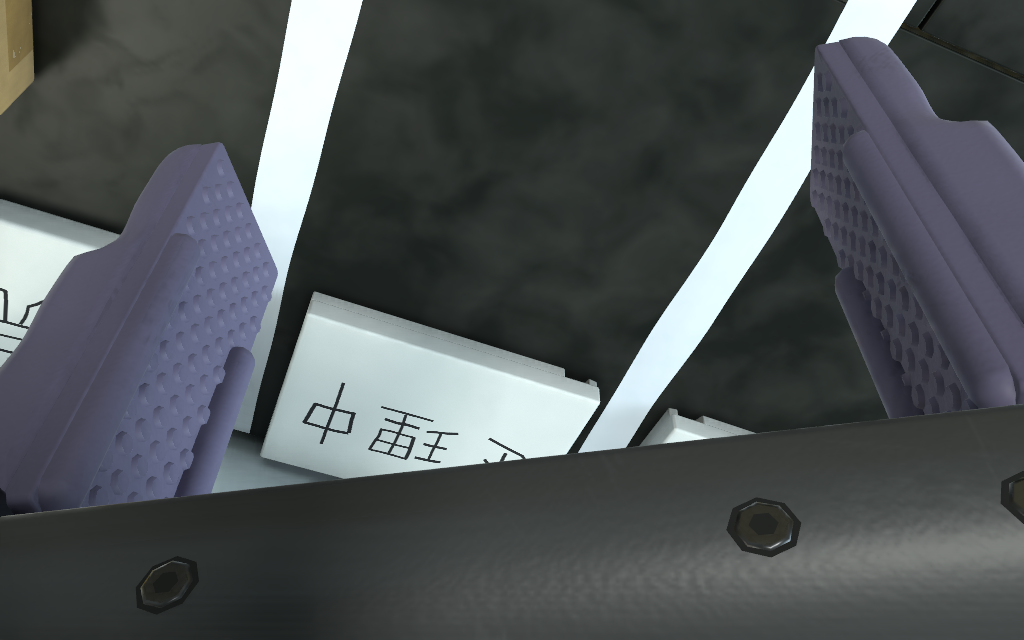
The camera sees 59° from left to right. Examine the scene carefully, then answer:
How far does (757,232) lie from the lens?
50.1cm

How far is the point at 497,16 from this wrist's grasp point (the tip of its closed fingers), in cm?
29.9

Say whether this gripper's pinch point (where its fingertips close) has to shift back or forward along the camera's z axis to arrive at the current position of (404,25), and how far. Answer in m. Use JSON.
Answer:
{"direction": "forward", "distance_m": 0.278}

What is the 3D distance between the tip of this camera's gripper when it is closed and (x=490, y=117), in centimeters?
31.8

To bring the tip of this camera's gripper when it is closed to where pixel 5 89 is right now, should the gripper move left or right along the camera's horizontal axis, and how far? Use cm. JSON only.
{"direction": "left", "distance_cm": 23.7}

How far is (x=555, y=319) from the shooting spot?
54.5 centimetres

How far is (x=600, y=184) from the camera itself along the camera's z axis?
0.48 meters

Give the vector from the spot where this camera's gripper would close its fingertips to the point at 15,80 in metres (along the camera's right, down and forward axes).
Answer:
(-0.237, -0.088, 0.274)

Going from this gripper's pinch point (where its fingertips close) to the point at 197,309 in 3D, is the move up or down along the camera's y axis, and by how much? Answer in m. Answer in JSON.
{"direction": "down", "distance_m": 0.024}

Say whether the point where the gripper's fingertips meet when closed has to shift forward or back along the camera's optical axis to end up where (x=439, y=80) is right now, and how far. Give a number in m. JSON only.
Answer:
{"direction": "forward", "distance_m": 0.295}

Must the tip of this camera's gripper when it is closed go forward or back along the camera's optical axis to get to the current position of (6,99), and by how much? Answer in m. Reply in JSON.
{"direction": "forward", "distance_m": 0.270}

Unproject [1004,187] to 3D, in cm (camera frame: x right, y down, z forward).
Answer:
(5.5, -1.5, 10.0)

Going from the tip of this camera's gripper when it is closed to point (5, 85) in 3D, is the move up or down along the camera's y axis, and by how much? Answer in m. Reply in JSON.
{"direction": "up", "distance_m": 0.083}

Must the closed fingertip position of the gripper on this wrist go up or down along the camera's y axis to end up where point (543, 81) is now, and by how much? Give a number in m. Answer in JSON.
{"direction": "up", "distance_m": 0.093}

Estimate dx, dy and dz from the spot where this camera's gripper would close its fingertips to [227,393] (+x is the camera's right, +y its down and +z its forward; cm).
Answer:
(-4.4, 3.6, -1.7)

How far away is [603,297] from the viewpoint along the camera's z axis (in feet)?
1.75

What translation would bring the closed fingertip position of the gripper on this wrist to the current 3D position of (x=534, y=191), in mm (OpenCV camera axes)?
(11, -44, 336)

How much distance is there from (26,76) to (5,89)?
2.3 centimetres
